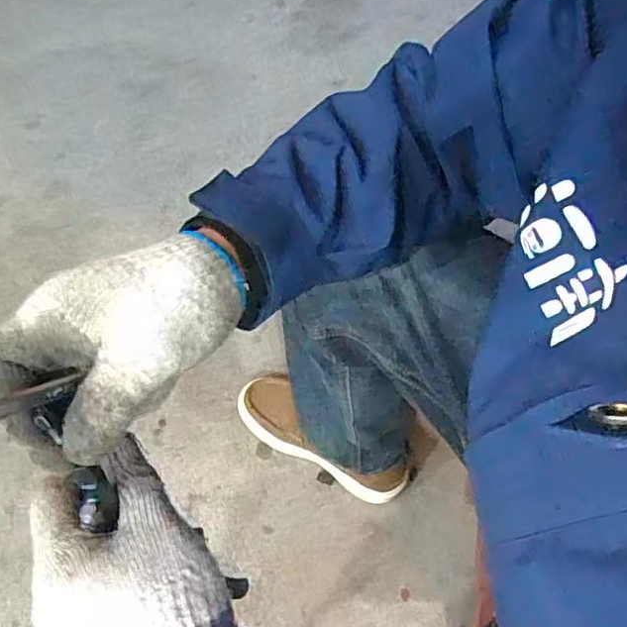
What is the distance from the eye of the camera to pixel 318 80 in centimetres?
135.1

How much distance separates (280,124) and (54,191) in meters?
0.494

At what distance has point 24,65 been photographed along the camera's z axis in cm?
133.2

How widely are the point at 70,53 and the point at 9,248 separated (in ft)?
1.907

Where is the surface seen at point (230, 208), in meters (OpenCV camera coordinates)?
(-0.047, -0.056, 0.319)

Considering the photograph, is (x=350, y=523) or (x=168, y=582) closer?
(x=168, y=582)

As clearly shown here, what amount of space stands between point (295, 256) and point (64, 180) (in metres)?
1.008

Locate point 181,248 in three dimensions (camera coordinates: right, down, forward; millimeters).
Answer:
(-69, -33, 298)

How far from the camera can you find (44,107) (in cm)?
128.2

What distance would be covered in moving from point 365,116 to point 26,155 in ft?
3.468

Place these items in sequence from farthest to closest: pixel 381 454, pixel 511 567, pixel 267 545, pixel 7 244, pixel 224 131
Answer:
pixel 224 131, pixel 7 244, pixel 267 545, pixel 381 454, pixel 511 567

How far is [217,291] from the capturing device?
29.4 centimetres

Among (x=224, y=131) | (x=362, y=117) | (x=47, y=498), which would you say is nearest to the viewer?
(x=47, y=498)

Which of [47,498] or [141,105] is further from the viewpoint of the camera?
[141,105]

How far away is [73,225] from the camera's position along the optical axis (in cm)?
111.2

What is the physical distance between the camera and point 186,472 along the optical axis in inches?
33.38

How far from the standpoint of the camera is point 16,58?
1335mm

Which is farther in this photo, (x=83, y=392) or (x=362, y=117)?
(x=362, y=117)

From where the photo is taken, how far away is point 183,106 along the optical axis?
128.6 centimetres

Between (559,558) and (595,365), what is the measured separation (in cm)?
7.8

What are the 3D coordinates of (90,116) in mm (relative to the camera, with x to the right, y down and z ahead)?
(-499, -432, 1283)

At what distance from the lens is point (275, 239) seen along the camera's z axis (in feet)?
1.064

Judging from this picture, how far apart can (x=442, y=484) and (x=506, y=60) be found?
64.6 cm
